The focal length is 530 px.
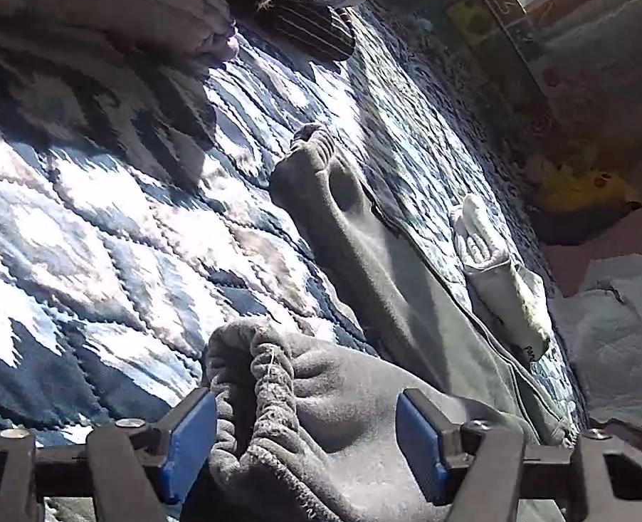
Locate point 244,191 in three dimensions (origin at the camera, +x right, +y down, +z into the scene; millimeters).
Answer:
(-45, -42, 313)

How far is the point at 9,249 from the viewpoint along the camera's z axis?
0.537 feet

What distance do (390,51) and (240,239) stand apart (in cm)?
109.6

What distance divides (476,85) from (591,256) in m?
0.80

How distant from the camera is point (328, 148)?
0.40 m

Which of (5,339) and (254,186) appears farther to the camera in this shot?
(254,186)

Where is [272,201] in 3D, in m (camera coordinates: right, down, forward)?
(-0.031, -0.038, 0.337)

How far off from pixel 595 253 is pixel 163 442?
1789 millimetres

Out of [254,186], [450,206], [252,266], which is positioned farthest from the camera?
[450,206]

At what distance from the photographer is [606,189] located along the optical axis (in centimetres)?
186.2

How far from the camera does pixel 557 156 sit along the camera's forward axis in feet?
6.76

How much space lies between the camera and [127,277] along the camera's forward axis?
0.21m

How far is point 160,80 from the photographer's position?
0.29 m

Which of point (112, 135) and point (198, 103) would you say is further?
point (198, 103)

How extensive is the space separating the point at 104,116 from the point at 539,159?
2121 mm

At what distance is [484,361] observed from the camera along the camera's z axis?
49.7 cm

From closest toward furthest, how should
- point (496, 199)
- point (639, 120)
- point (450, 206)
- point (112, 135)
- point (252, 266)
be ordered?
point (112, 135)
point (252, 266)
point (450, 206)
point (496, 199)
point (639, 120)

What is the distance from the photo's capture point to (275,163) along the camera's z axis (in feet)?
1.24

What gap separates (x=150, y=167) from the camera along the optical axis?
0.25m

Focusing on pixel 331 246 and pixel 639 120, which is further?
pixel 639 120

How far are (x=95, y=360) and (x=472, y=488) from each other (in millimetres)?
142

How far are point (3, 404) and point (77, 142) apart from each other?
12.7 cm

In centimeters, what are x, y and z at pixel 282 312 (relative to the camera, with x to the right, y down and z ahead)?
(-2.1, 2.8, 28.6)
